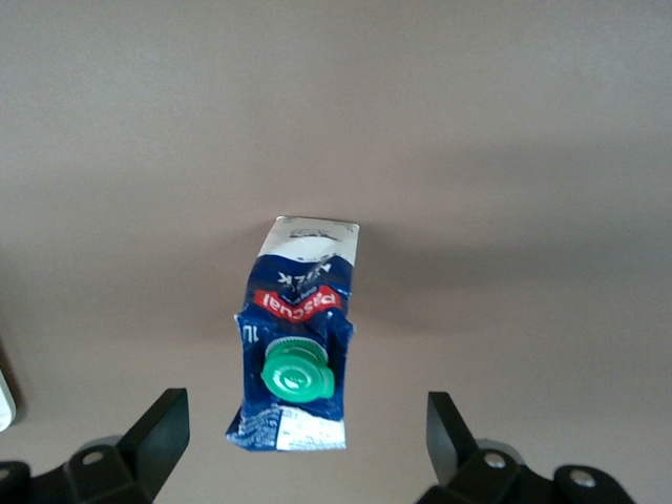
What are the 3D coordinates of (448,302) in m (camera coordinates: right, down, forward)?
(0.105, 0.047, 0.388)

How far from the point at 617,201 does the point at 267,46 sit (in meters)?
0.322

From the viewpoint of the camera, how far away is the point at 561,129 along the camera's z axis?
1.085 feet

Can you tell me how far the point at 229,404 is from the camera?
0.441m

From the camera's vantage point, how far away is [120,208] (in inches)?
14.49

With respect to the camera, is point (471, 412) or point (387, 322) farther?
point (471, 412)

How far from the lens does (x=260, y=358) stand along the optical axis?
199mm

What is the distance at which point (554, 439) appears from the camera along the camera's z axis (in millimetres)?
440

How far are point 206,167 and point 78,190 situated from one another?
122 millimetres

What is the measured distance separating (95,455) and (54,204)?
342 mm

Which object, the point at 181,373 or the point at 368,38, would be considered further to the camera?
the point at 181,373

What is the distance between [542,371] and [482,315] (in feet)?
0.306

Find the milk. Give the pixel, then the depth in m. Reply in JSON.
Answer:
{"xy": [300, 347], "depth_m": 0.192}

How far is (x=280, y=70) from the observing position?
1.062 ft

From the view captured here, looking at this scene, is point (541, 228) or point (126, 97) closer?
point (126, 97)

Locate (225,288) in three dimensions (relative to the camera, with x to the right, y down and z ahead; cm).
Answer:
(-10.9, 3.3, 39.2)

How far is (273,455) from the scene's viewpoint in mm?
464

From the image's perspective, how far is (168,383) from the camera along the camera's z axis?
434mm
